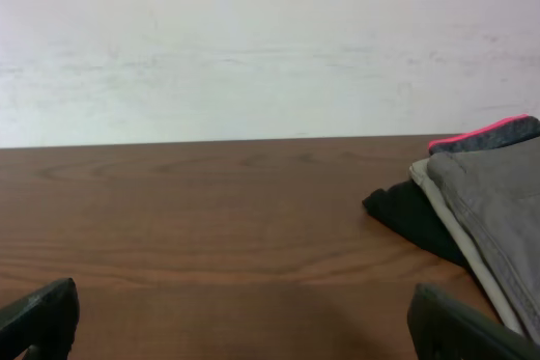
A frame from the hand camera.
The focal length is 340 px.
Input: Find: distance between gripper tips and the grey cloth at (508, 186).
Output: 43 centimeters.
